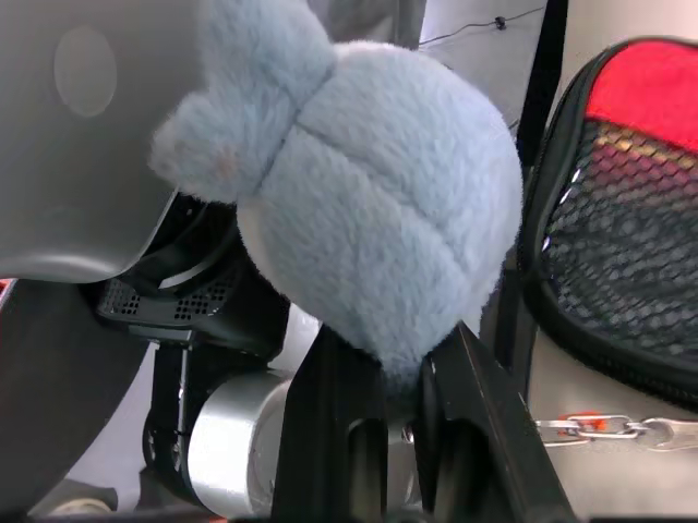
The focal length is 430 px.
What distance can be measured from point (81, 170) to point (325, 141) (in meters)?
0.098

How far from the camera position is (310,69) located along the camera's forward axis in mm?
63

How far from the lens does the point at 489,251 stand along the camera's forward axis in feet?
0.224

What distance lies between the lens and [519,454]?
0.194 ft

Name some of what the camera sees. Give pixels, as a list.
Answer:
- small metal chain (612,428)

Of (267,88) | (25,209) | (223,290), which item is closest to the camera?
(267,88)

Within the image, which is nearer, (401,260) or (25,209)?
(401,260)

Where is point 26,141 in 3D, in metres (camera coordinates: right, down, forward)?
(-0.082, -0.031, 0.110)

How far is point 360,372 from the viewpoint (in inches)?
2.60

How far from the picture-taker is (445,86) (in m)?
0.067

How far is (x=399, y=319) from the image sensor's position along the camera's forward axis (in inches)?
2.57

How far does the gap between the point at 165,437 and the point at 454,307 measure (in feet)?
0.763

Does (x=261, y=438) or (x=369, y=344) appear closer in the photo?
(x=369, y=344)

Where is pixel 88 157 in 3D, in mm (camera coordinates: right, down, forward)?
(-75, -31, 126)

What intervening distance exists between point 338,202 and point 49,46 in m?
0.097

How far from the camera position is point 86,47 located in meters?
0.114

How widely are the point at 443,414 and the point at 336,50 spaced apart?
0.058 meters

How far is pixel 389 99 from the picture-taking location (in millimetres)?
63
